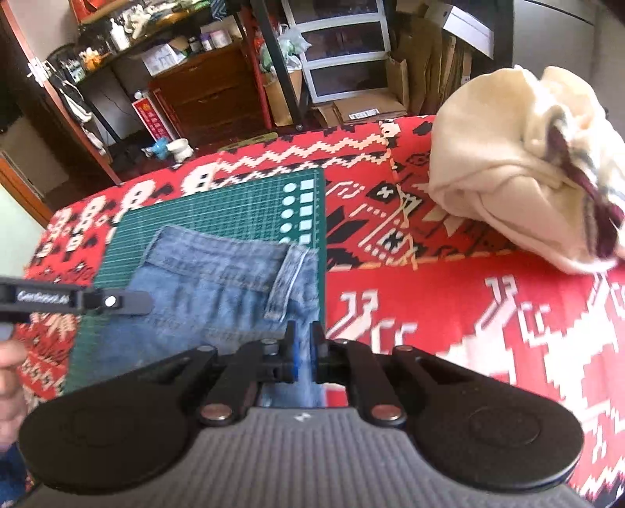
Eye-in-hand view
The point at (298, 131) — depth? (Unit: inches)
48
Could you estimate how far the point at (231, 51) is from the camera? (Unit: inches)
40
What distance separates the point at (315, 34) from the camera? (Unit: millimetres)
1096
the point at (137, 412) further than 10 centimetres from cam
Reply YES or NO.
NO
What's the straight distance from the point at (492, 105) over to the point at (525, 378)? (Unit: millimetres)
227
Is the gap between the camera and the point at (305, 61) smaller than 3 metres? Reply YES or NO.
YES
